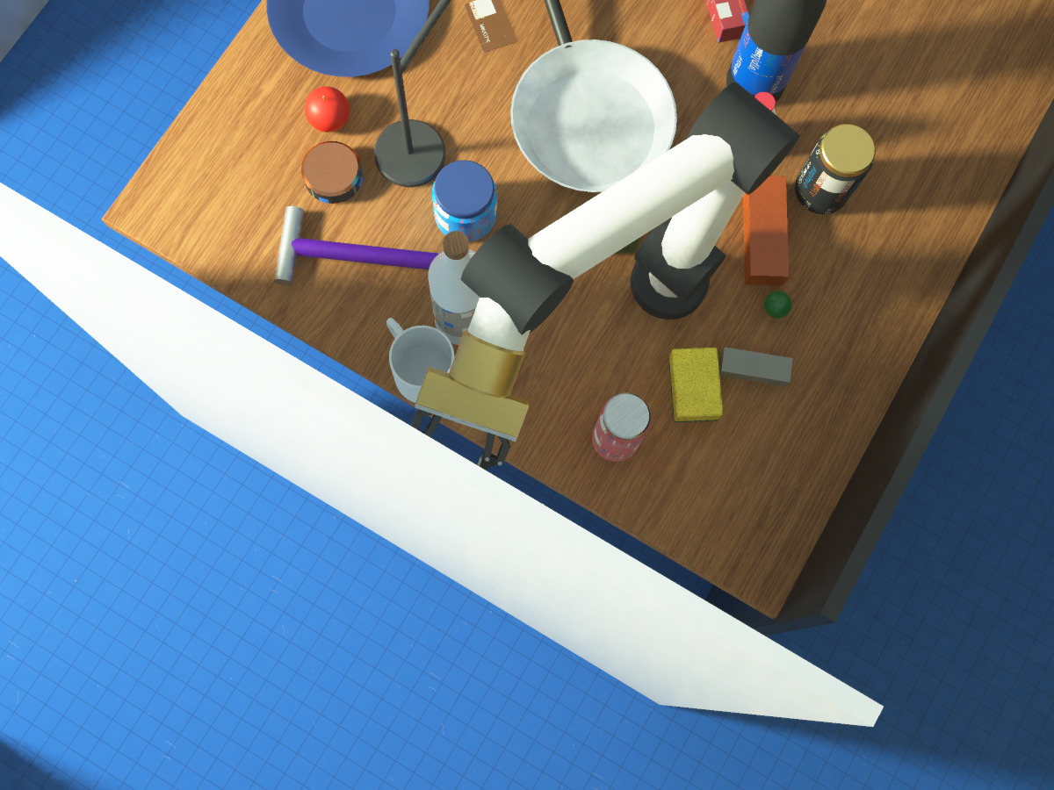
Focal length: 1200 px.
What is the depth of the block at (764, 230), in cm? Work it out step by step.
True size ≈ 6.1 cm
Endpoints: (744, 231), (787, 230)
Size in pixels = sqrt((787 - 744)^2 + (231 - 230)^2) = 43 px
Depth = focal length * true size / size in pixels = 1200 * 6.1 / 43 = 170.2 cm
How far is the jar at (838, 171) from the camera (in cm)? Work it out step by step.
True size ≈ 7.6 cm
Endpoints: (811, 153), (858, 184)
Size in pixels = sqrt((858 - 811)^2 + (184 - 153)^2) = 56 px
Depth = focal length * true size / size in pixels = 1200 * 7.6 / 56 = 162.9 cm
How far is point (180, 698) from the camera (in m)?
2.340
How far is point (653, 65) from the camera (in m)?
1.751
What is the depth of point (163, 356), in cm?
156.3
